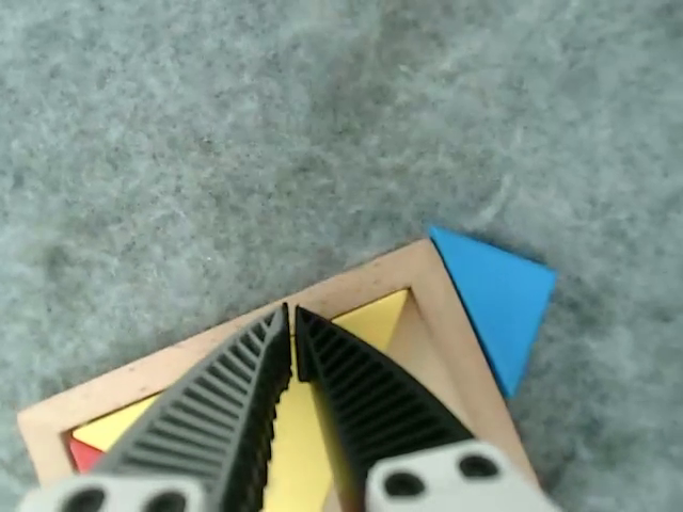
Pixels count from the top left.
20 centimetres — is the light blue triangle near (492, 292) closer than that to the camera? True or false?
True
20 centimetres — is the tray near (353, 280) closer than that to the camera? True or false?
True
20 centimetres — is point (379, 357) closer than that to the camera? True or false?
True
